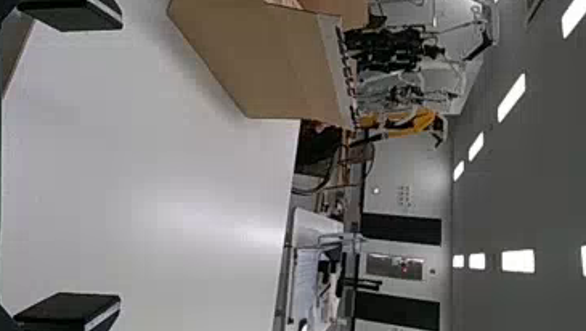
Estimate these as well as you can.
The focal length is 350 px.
Q1. From the camera, how far is the spot at (130, 245)?
A: 0.315 metres
B: 1.128 metres
C: 0.596 metres
A1. A

Q2. The spot at (342, 100) — depth?
A: 0.699 metres
B: 0.390 metres
A2. B

Q3. Is the spot at (381, 273) or is the spot at (135, 317) the farther one from the camera?
A: the spot at (381, 273)
B: the spot at (135, 317)
A3. A

Q4. Roughly how much farther back than the spot at (174, 315) is the spot at (371, 304)?
A: 8.303 metres
B: 16.079 metres
A4. A

Q5. Give me the depth of the spot at (575, 198).
A: 3.306 metres
B: 7.031 metres
A5. A

